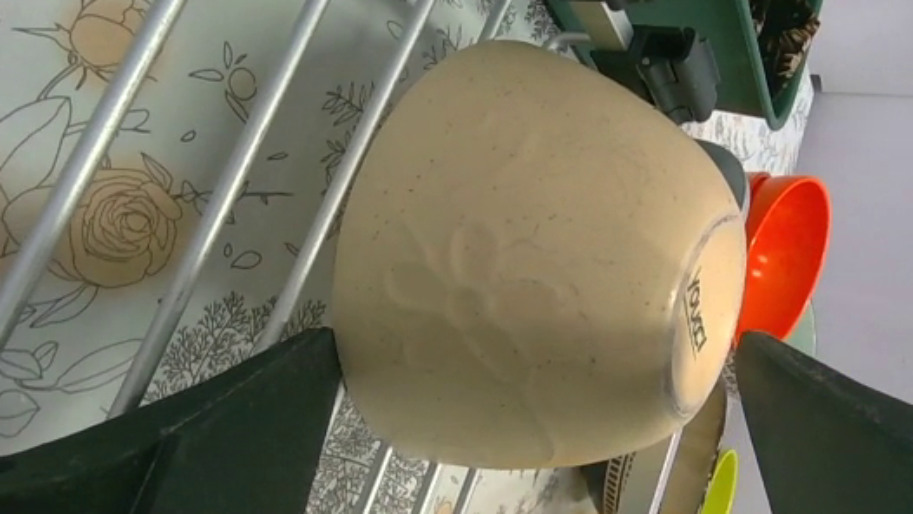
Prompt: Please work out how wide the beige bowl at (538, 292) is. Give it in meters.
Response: 0.096

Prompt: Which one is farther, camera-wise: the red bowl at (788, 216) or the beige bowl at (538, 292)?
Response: red bowl

